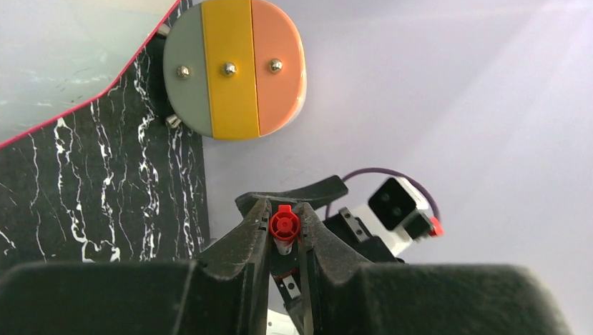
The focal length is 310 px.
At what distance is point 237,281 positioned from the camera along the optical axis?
5.8 cm

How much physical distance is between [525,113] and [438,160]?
0.654 ft

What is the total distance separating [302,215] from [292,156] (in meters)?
0.61

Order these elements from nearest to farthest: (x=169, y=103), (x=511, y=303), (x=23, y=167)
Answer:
(x=511, y=303)
(x=23, y=167)
(x=169, y=103)

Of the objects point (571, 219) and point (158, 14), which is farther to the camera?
point (571, 219)

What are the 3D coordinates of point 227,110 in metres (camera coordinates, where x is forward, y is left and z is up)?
(0.509, 0.115, 0.094)

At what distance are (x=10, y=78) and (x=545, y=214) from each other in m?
0.90

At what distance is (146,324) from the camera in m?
0.03

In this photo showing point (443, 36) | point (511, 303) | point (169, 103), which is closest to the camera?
point (511, 303)

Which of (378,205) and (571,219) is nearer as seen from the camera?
(378,205)

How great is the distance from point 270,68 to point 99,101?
249 millimetres

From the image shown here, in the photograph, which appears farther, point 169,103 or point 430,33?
point 430,33

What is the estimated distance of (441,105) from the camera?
27.11 inches

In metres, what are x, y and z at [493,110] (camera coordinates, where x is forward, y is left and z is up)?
(0.674, -0.426, 0.124)

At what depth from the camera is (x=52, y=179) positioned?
0.31 m

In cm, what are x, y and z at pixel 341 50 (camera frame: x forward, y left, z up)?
(69.8, -10.1, 26.3)

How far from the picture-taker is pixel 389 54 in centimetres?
69.1

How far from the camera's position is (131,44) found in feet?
1.01

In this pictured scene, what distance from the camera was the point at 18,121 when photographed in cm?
22.6

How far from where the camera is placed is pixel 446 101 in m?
0.69

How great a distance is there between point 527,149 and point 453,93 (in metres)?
0.20

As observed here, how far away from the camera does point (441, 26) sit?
0.67 m

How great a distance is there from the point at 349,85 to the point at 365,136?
0.400 ft
